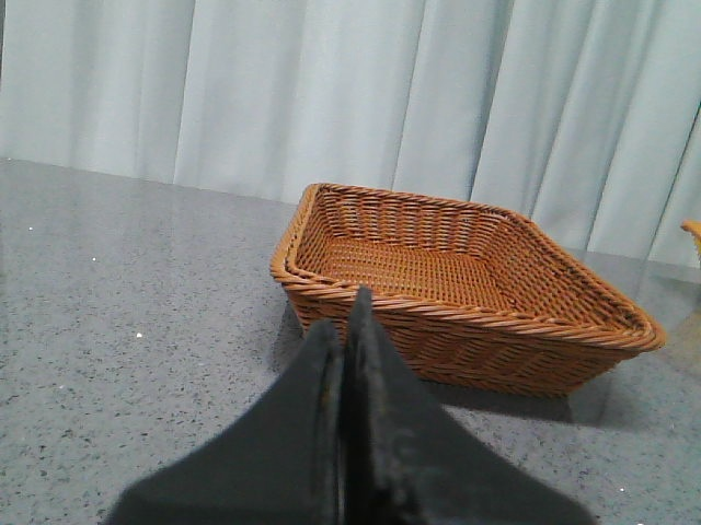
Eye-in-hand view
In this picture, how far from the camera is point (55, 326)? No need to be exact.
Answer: 35 centimetres
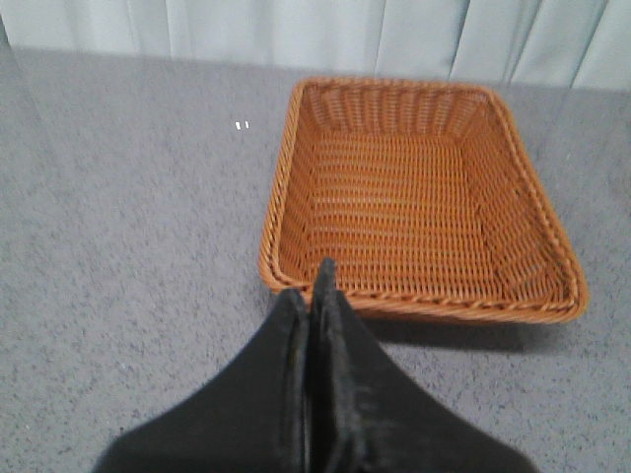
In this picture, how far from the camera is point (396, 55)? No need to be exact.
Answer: 73 centimetres
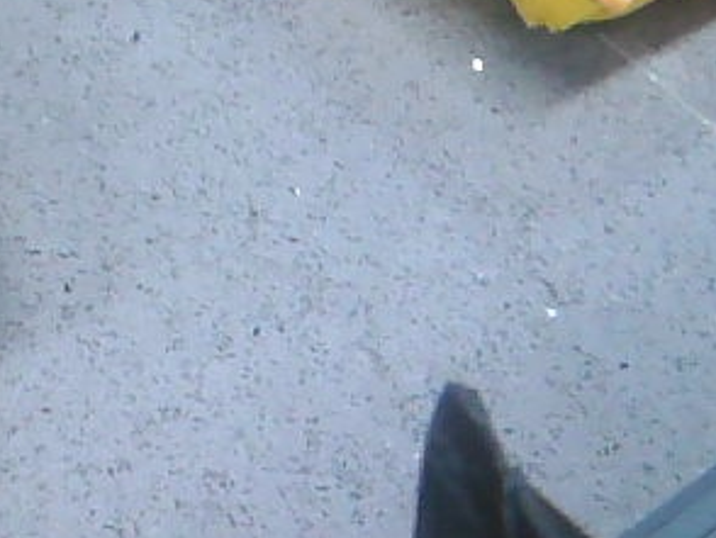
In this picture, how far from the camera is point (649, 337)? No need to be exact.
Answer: 39 centimetres
